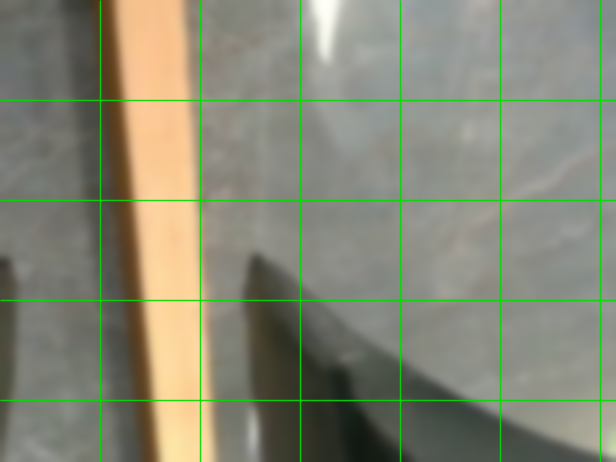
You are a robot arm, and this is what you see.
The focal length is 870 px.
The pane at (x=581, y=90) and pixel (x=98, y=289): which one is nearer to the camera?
Pixel (x=98, y=289)
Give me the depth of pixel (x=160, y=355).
21.2 centimeters
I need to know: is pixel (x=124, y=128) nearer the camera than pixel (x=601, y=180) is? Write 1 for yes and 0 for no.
1
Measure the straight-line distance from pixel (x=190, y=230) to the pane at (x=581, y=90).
12.2 centimeters
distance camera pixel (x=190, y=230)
20.2 centimeters
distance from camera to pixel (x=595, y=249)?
28.5 centimeters
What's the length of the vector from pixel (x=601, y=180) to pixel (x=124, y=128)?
15.3 centimeters
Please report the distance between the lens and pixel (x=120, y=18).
17.3 centimeters
